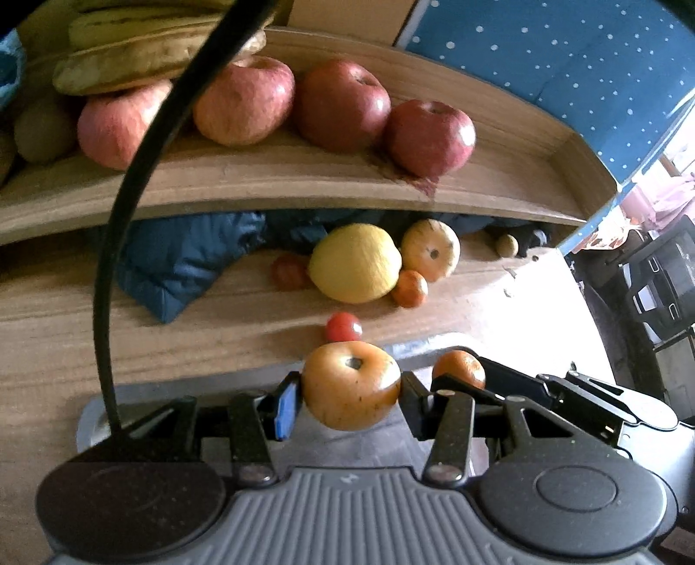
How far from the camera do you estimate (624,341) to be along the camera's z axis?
1415 millimetres

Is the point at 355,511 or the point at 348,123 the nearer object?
the point at 355,511

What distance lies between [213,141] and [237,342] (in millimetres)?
137

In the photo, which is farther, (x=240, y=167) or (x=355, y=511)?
(x=240, y=167)

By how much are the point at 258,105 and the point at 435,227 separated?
0.522 ft

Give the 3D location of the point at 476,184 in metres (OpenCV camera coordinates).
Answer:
(0.113, -0.105, 0.261)

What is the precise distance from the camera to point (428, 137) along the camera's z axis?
7.68 inches

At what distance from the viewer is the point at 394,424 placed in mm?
211

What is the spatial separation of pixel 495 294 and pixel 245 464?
29.8cm

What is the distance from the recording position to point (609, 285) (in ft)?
4.988

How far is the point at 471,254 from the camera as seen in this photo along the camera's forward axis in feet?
1.034

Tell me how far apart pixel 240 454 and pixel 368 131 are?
0.199 metres

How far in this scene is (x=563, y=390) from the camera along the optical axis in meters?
0.151

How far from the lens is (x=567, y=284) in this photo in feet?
1.180

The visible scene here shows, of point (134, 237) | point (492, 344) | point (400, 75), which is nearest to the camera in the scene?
point (134, 237)

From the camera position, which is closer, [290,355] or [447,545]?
[447,545]

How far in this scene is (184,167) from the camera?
0.168 metres

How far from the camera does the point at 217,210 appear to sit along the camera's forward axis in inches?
6.93

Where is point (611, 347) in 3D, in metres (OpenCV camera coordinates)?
(1.540, 0.274, 1.413)

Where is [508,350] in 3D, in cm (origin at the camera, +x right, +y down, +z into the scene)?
(15.0, 4.8, 27.5)

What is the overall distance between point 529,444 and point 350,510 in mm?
46

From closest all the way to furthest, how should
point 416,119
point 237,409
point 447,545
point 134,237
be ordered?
1. point 447,545
2. point 237,409
3. point 134,237
4. point 416,119

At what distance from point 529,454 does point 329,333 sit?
0.534 ft
